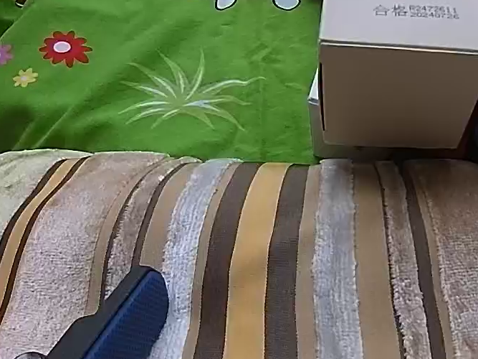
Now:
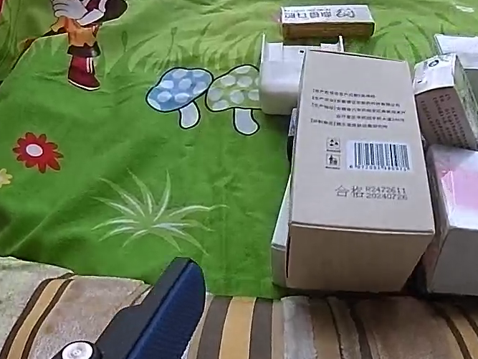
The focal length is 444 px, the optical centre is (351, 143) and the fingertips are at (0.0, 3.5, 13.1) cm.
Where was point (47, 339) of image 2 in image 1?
[51, 212]
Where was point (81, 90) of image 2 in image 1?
out of view
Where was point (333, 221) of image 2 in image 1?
[371, 38]
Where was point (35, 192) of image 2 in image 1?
[61, 87]
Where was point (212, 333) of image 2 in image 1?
[235, 195]
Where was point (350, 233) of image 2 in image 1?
[392, 52]
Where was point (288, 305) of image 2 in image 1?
[327, 167]
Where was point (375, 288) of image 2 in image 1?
[427, 144]
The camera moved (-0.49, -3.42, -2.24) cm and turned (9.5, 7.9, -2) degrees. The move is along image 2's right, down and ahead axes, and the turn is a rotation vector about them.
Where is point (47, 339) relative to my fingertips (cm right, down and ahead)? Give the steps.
Same point in image 1: (51, 212)
Lens distortion: too large to triangulate
Depth ~ 12.4 cm
Right of the camera ~ -11.3 cm
Down from the camera ~ 7.3 cm
From the fingertips = (right, down, depth) - fingertips = (-11.3, 7.3, 12.4) - (0.0, 3.5, 13.1) = (-11.3, 3.8, -0.7) cm
Between the fingers? no
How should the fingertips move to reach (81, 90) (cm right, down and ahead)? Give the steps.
Same point in image 1: out of view, so can't triangulate
Depth ~ 28.1 cm
Right of the camera ~ -19.9 cm
Down from the camera ~ -3.9 cm
From the fingertips = (right, down, depth) - fingertips = (-19.9, -3.9, 28.1) - (0.0, 3.5, 13.1) = (-19.9, -7.4, 15.0) cm
Between the fingers? no
